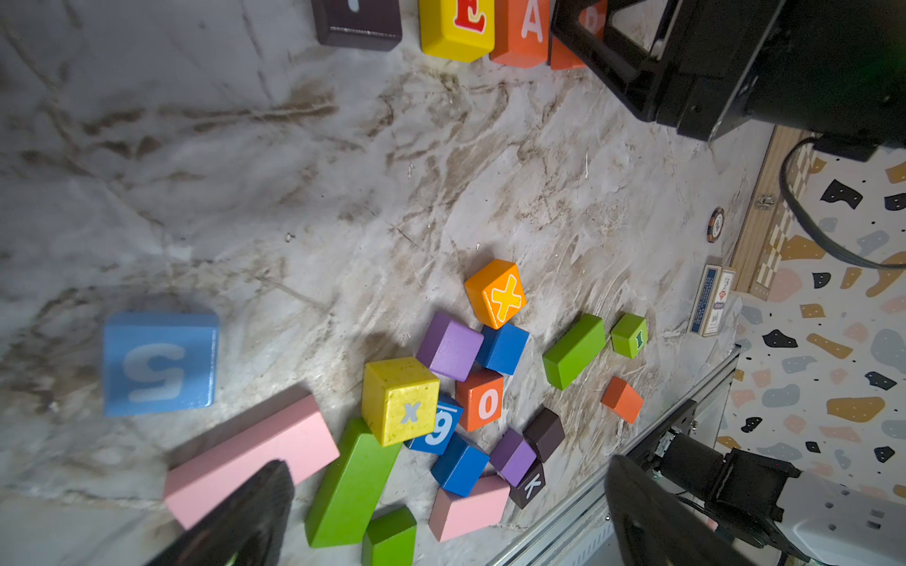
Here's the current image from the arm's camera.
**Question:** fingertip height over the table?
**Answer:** The fingertips are 8.8 cm off the table.

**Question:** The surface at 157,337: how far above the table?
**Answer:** Measured up from the table, the surface at 157,337 is at 1.6 cm.

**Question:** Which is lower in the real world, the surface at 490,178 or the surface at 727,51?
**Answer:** Of the surface at 490,178 and the surface at 727,51, the surface at 490,178 is lower.

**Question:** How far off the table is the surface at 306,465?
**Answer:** Measured up from the table, the surface at 306,465 is at 1.6 cm.

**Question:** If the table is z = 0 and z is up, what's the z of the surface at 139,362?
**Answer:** Measured up from the table, the surface at 139,362 is at 1.6 cm.

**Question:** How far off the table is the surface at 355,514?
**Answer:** Measured up from the table, the surface at 355,514 is at 1.6 cm.

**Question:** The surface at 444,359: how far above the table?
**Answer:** The surface at 444,359 is 1.6 cm above the table.

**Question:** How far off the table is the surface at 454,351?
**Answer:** The surface at 454,351 is 1.6 cm above the table.

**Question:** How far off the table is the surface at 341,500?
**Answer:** The surface at 341,500 is 1.5 cm above the table.

